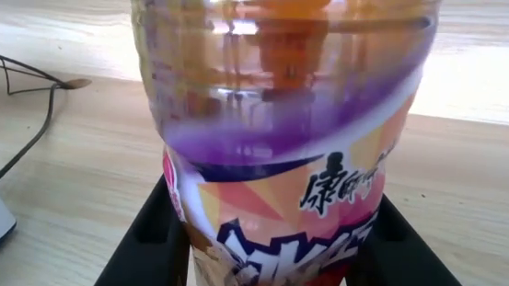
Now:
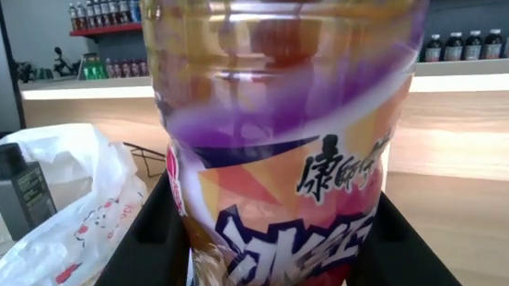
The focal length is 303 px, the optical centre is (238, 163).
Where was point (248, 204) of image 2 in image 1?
moved
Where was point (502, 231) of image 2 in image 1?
[395, 173]
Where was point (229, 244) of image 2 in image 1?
on the gripper
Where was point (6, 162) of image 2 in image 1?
out of view
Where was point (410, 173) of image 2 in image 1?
hidden
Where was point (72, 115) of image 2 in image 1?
out of view
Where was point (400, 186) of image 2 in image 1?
hidden
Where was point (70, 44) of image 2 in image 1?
out of view
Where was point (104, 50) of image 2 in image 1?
out of view
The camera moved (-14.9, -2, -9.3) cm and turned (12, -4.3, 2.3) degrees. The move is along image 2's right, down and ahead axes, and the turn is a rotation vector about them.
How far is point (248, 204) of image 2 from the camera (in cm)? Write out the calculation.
In image 1: it moved, so can't triangulate
Depth ≈ 6.9 cm
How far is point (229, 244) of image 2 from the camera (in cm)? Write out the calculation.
In image 1: it moves with the camera, so can't triangulate
Depth ≈ 7.5 cm
